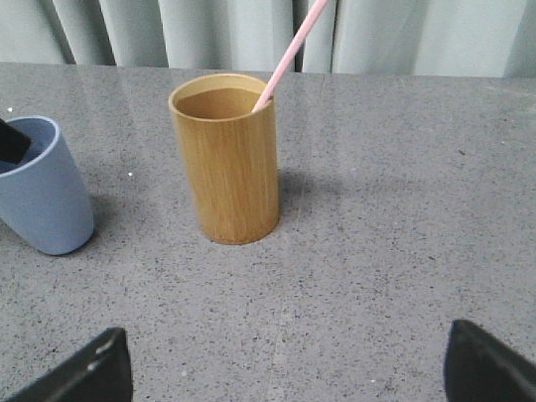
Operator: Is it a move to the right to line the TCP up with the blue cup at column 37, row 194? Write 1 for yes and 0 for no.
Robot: 0
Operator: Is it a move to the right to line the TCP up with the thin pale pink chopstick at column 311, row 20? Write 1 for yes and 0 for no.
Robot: 1
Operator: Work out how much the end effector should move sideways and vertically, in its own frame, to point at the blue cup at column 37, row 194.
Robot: Shift 19.6cm left and 3.8cm down.
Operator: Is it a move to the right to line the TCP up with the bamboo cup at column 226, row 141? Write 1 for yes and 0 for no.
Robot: 0
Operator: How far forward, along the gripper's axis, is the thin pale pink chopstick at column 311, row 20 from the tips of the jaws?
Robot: 26.3cm forward.
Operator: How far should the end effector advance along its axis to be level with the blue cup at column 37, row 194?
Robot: I'd say 26.2cm.
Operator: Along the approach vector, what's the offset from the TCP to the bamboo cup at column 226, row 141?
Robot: Around 26.4cm forward.
